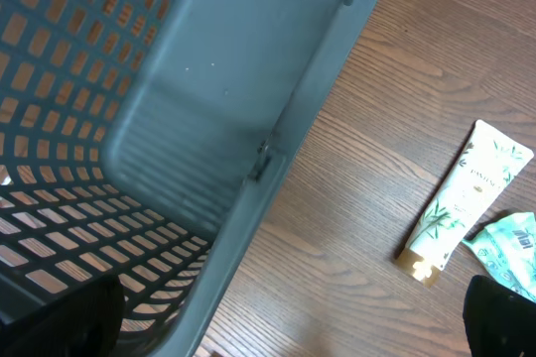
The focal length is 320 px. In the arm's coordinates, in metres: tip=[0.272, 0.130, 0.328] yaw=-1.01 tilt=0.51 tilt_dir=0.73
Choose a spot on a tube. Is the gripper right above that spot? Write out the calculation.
Tube: pixel (493, 158)
Going straight down, the gripper lands at: (312, 217)
Gap right in the picture ~ 0.221 m
Gap up in the picture ~ 0.076 m
Picture right, in the arm's axes = (cos(yaw), sin(yaw)) = (cos(-1.01), sin(-1.01)) = (0.532, -0.847)
Picture up, in the arm's axes = (-sin(yaw), cos(yaw)) = (0.847, 0.532)
Move = gap right * picture right + gap up * picture up = 0.221 * (0.532, -0.847) + 0.076 * (0.847, 0.532) = (0.182, -0.147) m
Target = tip + move = (0.272, 0.130) + (0.182, -0.147) = (0.454, -0.017) m
Distance to move = sqrt(0.182**2 + (-0.147)**2) = 0.234 m
Lined up (within 0.02 m)? 0.234 >= 0.02, so no
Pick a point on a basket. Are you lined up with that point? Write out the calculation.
Basket: pixel (143, 113)
Going straight down, the gripper lands at: (312, 217)
Gap right in the picture ~ -0.244 m
Gap up in the picture ~ 0.145 m
Picture right, in the arm's axes = (cos(yaw), sin(yaw)) = (cos(-1.01), sin(-1.01)) = (0.532, -0.847)
Picture up, in the arm's axes = (-sin(yaw), cos(yaw)) = (0.847, 0.532)
Move = gap right * picture right + gap up * picture up = -0.244 * (0.532, -0.847) + 0.145 * (0.847, 0.532) = (-0.007, 0.284) m
Target = tip + move = (0.272, 0.130) + (-0.007, 0.284) = (0.265, 0.414) m
Distance to move = sqrt((-0.007)**2 + 0.284**2) = 0.284 m
Lined up (within 0.02 m)? 0.284 >= 0.02, so no
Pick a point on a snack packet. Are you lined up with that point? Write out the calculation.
Snack packet: pixel (504, 246)
Going straight down, the gripper lands at: (312, 217)
Gap right in the picture ~ 0.226 m
Gap up in the picture ~ -0.030 m
Picture right, in the arm's axes = (cos(yaw), sin(yaw)) = (cos(-1.01), sin(-1.01)) = (0.532, -0.847)
Picture up, in the arm's axes = (-sin(yaw), cos(yaw)) = (0.847, 0.532)
Move = gap right * picture right + gap up * picture up = 0.226 * (0.532, -0.847) + (-0.030) * (0.847, 0.532) = (0.095, -0.207) m
Target = tip + move = (0.272, 0.130) + (0.095, -0.207) = (0.367, -0.077) m
Distance to move = sqrt(0.095**2 + (-0.207)**2) = 0.228 m
Lined up (within 0.02 m)? 0.228 >= 0.02, so no
